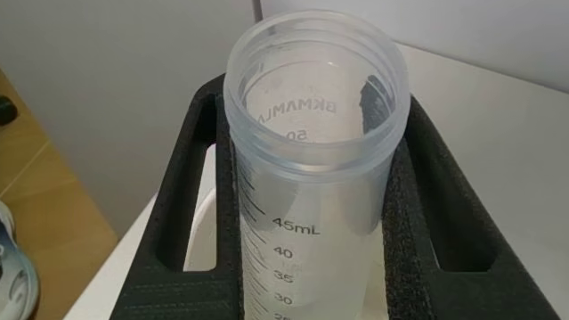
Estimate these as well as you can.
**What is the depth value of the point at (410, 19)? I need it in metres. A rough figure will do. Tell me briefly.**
Maybe 0.31m.

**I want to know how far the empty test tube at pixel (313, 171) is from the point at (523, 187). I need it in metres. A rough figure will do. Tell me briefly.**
~0.21m

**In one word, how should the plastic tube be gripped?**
Gently

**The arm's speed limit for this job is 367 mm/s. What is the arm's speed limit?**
The arm's speed limit is 367 mm/s.

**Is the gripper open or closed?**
Closed around an object

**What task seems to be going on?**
Holding or moving a plastic tube

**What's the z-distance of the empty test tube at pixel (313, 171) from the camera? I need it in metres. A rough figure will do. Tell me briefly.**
0.10m or so.

